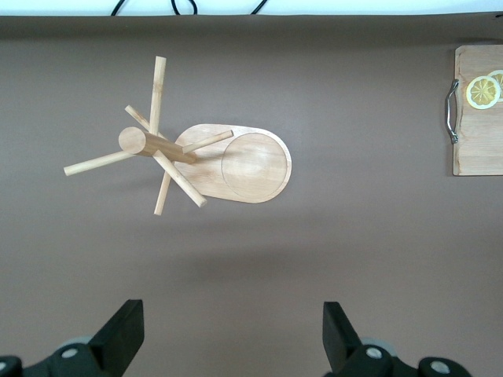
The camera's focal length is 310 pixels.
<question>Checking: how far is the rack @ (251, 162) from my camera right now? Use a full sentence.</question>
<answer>The z-distance from the camera to the rack @ (251, 162) is 55.9 cm.</answer>
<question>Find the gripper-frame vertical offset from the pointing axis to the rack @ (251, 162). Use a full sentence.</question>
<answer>The TCP, moving up or down in the tool frame to center on the rack @ (251, 162), needs to go 8.1 cm up.</answer>
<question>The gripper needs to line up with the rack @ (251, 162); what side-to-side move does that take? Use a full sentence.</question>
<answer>The lateral offset of the rack @ (251, 162) from the gripper fingertips is 0.6 cm right.</answer>
